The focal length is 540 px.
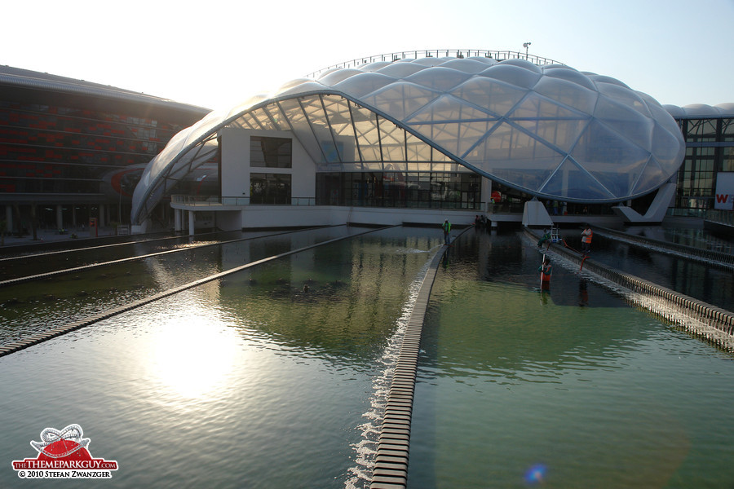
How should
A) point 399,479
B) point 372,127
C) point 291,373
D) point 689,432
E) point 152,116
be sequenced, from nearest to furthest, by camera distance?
1. point 399,479
2. point 689,432
3. point 291,373
4. point 372,127
5. point 152,116

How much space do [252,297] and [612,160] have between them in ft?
91.2

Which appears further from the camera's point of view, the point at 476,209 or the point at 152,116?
the point at 152,116

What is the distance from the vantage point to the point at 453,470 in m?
6.19

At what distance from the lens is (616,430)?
279 inches

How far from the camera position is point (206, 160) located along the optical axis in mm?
46156

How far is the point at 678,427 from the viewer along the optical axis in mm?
7238

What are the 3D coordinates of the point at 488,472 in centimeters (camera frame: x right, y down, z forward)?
(137, 258, 614)

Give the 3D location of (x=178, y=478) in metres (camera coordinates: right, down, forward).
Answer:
(-2.09, 2.59, 5.99)

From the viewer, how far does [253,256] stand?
2394 centimetres

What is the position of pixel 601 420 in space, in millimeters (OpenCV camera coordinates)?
(3185, 2398, 7352)

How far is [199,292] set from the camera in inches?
622

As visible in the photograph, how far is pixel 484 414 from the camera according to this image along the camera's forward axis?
7570 mm

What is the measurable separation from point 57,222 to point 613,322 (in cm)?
4909

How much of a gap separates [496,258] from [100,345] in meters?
15.8

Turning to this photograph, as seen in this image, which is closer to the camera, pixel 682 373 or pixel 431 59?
pixel 682 373

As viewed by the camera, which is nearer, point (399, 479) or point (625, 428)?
point (399, 479)

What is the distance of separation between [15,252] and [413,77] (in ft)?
84.5

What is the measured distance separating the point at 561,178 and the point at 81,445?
31908 mm

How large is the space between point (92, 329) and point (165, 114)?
161 feet

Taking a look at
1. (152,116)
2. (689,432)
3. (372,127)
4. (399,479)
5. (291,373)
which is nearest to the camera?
(399,479)

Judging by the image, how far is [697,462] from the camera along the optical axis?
632 centimetres

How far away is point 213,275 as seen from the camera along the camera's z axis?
18719mm
